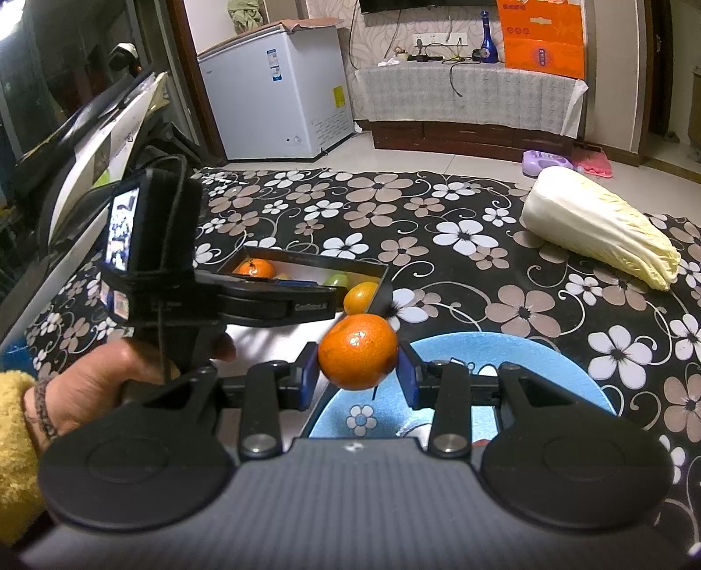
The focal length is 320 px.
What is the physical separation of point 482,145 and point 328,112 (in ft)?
3.219

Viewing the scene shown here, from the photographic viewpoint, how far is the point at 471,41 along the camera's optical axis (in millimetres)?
1514

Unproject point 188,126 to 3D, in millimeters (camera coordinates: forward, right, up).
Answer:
(2050, -1257, 1075)

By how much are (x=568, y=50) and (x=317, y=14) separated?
1.672 metres

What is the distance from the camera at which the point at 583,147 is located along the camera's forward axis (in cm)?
150.1

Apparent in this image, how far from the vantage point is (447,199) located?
0.445m

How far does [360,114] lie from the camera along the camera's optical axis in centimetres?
217.0

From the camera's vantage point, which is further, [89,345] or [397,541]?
[89,345]

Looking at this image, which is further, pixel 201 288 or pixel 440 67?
pixel 440 67

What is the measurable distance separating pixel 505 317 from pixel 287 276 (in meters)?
0.220

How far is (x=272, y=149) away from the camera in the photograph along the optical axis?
1.983 m

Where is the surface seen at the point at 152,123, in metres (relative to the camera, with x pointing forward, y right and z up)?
(1.028, -0.817, 0.587)

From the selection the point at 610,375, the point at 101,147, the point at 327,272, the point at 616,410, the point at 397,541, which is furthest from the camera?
the point at 101,147

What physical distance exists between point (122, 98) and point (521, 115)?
177.6cm

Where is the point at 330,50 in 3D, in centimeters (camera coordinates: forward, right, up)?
(173.8, -16.4, 140.4)

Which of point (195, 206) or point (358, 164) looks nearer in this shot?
point (195, 206)

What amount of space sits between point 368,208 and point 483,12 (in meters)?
1.697

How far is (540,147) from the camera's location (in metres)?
1.396

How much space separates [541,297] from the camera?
280 millimetres

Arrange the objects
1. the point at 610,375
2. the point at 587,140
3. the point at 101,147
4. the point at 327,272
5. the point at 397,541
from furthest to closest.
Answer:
the point at 587,140
the point at 101,147
the point at 327,272
the point at 610,375
the point at 397,541

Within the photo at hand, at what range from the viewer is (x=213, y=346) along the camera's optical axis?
0.640ft

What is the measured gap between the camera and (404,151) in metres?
1.830

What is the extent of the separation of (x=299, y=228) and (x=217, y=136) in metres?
2.111
